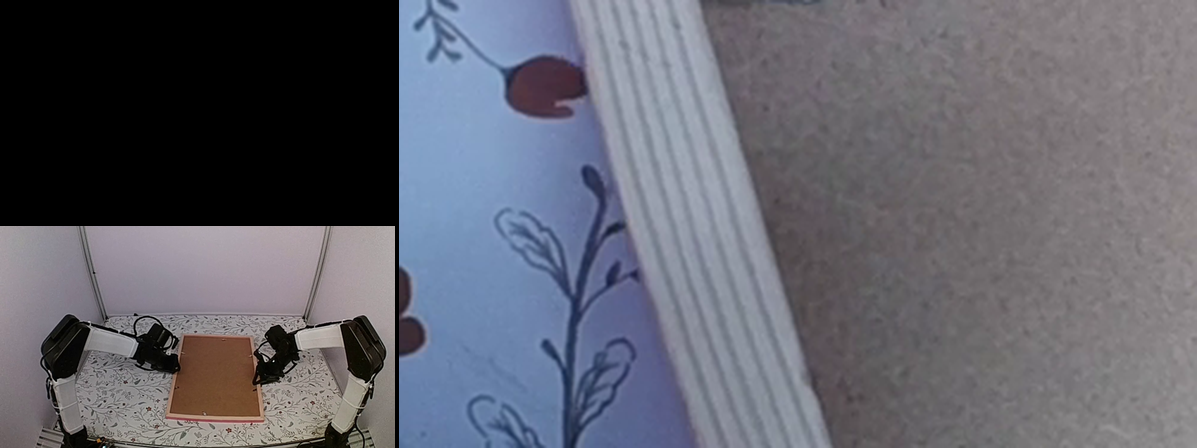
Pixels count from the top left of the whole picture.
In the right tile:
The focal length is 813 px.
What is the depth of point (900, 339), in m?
0.108
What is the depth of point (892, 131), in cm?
11.0
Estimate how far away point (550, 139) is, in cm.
10.1
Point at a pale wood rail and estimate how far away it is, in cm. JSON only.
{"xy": [688, 205], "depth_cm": 9.1}
